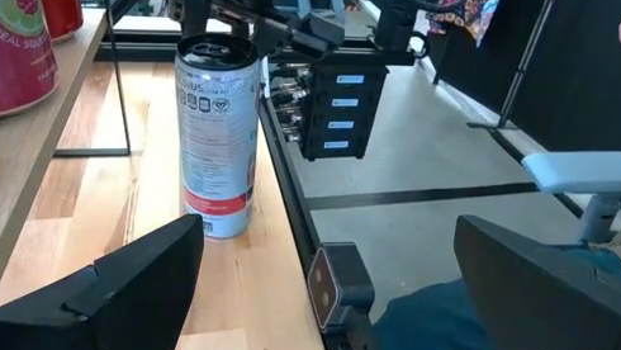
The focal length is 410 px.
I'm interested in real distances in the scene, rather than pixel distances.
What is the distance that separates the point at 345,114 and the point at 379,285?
827 mm

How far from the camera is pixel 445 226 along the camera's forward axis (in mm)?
1638

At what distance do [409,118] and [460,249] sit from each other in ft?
7.41

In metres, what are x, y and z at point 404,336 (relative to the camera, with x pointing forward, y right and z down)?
(0.699, 0.158, 0.270)

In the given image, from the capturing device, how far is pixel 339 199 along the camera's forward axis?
1.67 metres

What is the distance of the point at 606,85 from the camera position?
175.9 cm

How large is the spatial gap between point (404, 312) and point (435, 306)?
0.06m

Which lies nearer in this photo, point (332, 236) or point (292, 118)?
point (292, 118)

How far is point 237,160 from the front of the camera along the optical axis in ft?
0.98

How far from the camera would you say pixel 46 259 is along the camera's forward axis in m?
0.31

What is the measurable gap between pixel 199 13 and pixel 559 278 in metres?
0.30

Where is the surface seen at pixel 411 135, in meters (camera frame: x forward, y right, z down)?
(2.148, 0.522, -0.209)

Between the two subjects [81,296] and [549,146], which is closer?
[81,296]

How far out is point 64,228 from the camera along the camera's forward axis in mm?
333

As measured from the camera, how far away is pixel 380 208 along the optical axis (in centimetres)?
166.8

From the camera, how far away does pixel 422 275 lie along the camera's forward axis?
1.43 metres

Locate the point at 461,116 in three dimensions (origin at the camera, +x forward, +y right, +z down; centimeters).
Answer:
(239.9, 87.7, -34.4)

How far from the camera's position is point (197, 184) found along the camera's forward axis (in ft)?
1.01

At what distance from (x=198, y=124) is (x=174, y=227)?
190 millimetres

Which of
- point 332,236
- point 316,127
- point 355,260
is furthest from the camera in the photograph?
point 332,236

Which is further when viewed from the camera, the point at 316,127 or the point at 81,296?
the point at 316,127

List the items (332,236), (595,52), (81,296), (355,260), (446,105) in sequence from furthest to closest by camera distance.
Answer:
(446,105)
(595,52)
(332,236)
(355,260)
(81,296)

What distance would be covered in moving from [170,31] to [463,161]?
1.70 metres
